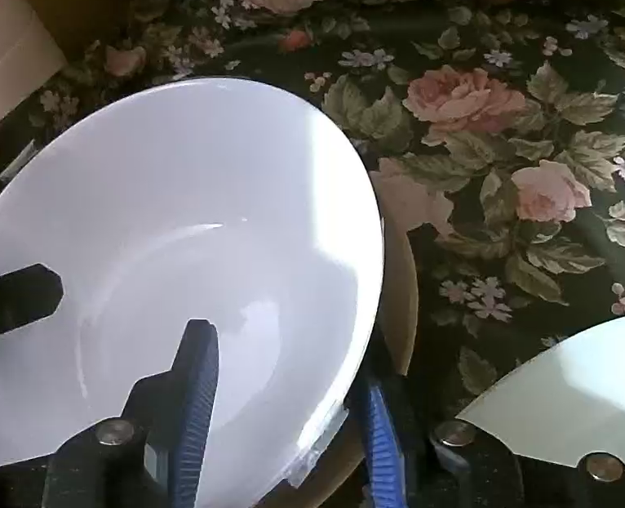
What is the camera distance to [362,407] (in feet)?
0.31

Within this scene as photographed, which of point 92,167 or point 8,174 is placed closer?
point 92,167

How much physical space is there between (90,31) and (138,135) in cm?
19.0

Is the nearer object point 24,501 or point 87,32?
point 24,501

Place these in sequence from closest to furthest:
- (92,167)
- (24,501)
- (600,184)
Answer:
(24,501) < (92,167) < (600,184)

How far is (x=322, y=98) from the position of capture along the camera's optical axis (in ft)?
0.82

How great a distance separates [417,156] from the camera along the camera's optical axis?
0.22 meters

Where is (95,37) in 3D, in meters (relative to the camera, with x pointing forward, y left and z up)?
(0.296, 0.145, 0.144)

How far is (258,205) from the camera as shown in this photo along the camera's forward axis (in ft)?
0.52

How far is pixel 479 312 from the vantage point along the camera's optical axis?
179 mm

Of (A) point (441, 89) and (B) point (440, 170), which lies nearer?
(B) point (440, 170)

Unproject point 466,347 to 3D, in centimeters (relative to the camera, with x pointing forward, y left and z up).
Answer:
(17.1, -5.4, -3.3)

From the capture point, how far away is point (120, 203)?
17.2 cm

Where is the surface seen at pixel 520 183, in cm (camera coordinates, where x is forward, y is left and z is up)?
(20.3, -9.0, 2.9)

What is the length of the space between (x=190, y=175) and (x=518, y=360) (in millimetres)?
131

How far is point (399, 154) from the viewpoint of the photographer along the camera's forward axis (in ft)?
0.74

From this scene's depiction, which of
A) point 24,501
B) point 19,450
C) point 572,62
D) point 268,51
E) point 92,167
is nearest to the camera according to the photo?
point 24,501

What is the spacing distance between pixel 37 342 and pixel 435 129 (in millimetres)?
192

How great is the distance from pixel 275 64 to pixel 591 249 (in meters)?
0.19

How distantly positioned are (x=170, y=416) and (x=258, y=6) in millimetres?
245

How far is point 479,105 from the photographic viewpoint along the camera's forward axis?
228 mm

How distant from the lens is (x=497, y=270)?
0.612 feet

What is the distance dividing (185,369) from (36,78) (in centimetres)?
21.0
